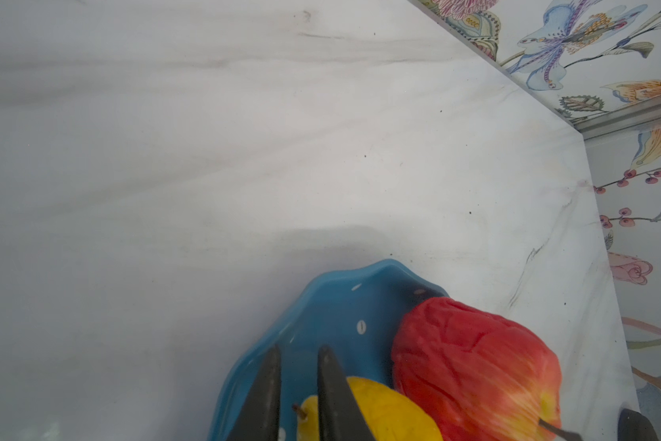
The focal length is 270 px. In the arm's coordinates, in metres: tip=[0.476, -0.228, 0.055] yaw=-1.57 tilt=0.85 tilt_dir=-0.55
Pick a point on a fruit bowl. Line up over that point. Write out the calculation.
Fruit bowl: pixel (347, 312)
Going straight down, the gripper lands at: (257, 340)
Gap right in the picture ~ 0.047 m
Gap up in the picture ~ 0.010 m
Picture right, in the arm's axes = (cos(yaw), sin(yaw)) = (cos(-1.57), sin(-1.57)) = (0.001, -1.000)
Picture up, in the arm's axes = (-sin(yaw), cos(yaw)) = (1.000, 0.001)
Move = gap right * picture right + gap up * picture up = 0.047 * (0.001, -1.000) + 0.010 * (1.000, 0.001) = (0.010, -0.047) m
New position = tip + move = (0.476, -0.228) + (0.010, -0.047) = (0.486, -0.275) m
Distance to move = sqrt(0.010**2 + (-0.047)**2) = 0.048 m
Lined up before the move (within 0.02 m)? 0.048 >= 0.02, so no
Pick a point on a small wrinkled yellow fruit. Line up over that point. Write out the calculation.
Small wrinkled yellow fruit: pixel (405, 431)
Going straight down, the gripper lands at: (257, 340)
Gap right in the picture ~ 0.035 m
Gap up in the picture ~ -0.023 m
Picture right, in the arm's axes = (cos(yaw), sin(yaw)) = (cos(-1.57), sin(-1.57)) = (0.001, -1.000)
Picture up, in the arm's axes = (-sin(yaw), cos(yaw)) = (1.000, 0.001)
Move = gap right * picture right + gap up * picture up = 0.035 * (0.001, -1.000) + (-0.023) * (1.000, 0.001) = (-0.023, -0.035) m
New position = tip + move = (0.476, -0.228) + (-0.023, -0.035) = (0.453, -0.263) m
Distance to move = sqrt((-0.023)**2 + (-0.035)**2) = 0.042 m
Lined up before the move (within 0.02 m)? 0.042 >= 0.02, so no
